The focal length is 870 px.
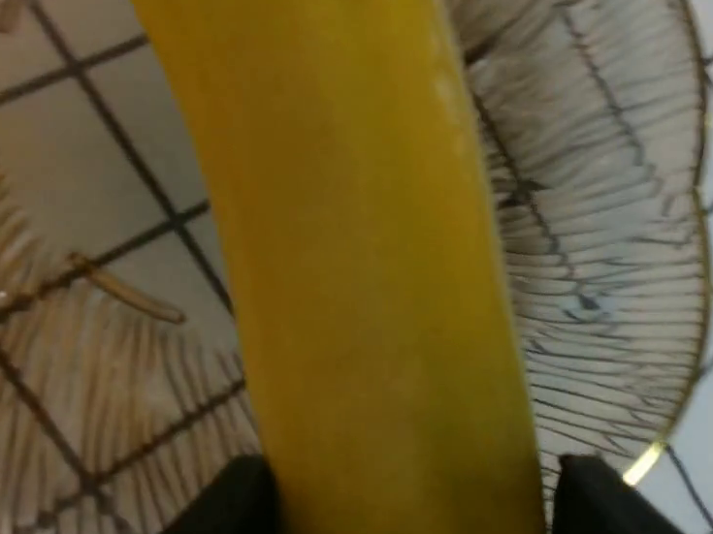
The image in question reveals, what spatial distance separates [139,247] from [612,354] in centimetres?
12.5

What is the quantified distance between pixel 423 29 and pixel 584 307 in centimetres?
15.6

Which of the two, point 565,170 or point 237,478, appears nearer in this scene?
point 237,478

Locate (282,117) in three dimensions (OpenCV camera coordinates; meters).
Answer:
(-0.008, -0.016, 0.094)

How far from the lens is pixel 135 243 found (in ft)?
0.708

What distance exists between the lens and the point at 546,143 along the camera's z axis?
0.254 meters

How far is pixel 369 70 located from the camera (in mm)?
94

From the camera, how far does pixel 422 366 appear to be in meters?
0.096

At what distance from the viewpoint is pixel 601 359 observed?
23.0 centimetres

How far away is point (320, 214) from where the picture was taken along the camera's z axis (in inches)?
3.74

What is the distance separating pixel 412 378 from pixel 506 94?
179 mm

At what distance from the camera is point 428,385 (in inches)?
3.80

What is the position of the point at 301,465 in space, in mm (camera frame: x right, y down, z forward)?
(-6, 23, 102)

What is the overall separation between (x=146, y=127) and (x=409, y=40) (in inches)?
5.64

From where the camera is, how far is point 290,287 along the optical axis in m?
0.098

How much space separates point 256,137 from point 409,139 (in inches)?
0.65

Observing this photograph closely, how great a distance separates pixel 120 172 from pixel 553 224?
11.8 centimetres

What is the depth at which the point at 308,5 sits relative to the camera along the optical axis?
0.093 meters

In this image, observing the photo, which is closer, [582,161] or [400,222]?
[400,222]

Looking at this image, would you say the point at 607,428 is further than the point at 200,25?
Yes

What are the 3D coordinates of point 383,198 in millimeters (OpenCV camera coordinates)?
(3, -7, 95)
